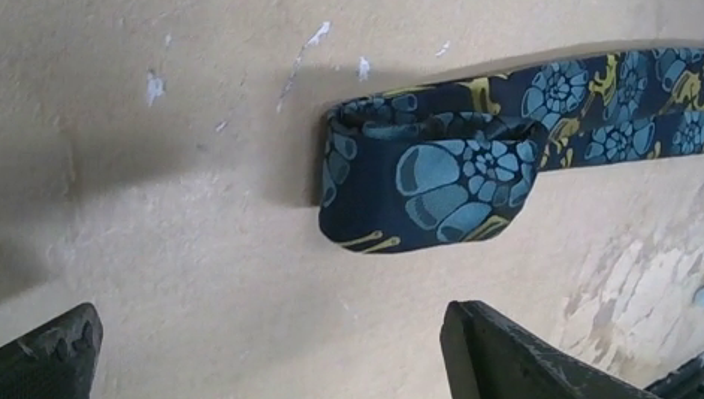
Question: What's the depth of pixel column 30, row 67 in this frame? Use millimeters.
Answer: about 139 millimeters

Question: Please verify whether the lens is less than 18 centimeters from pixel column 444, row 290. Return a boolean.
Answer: false

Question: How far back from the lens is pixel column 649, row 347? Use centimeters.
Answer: about 46.3 centimeters

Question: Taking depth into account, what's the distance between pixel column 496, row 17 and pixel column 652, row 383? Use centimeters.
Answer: about 36.8 centimeters

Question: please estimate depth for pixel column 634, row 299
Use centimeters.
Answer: about 41.4 centimeters

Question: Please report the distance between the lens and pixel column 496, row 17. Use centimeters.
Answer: about 24.0 centimeters

